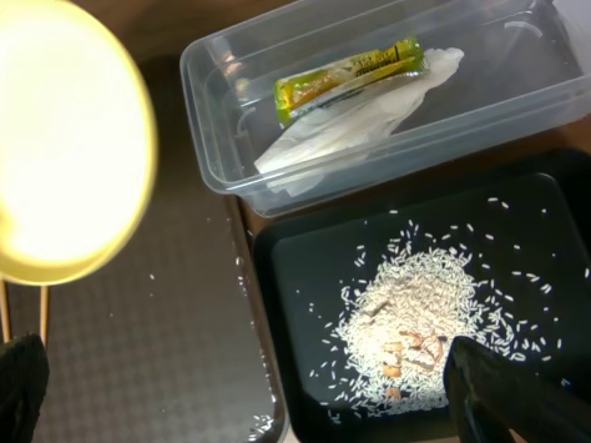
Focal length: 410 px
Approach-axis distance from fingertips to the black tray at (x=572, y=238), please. Estimated 0.22 metres.
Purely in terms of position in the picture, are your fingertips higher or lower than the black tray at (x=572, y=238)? In the picture, the fingertips appear lower than the black tray at (x=572, y=238).
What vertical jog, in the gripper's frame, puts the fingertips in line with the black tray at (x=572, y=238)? Move 0.07 metres down.
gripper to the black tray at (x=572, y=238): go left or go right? Right, judging by the image.
